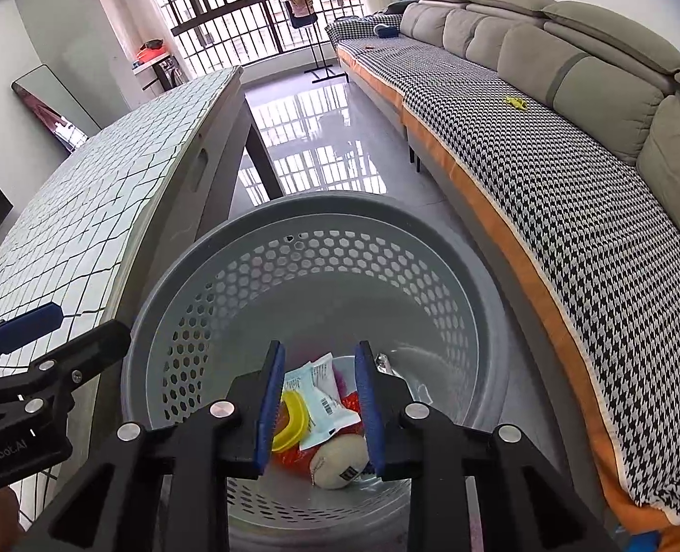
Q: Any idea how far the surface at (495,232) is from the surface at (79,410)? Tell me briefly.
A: It comes to 0.783 m.
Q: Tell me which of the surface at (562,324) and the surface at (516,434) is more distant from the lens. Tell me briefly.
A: The surface at (562,324) is farther.
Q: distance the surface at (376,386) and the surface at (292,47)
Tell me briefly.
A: Somewhere around 4.064 m.
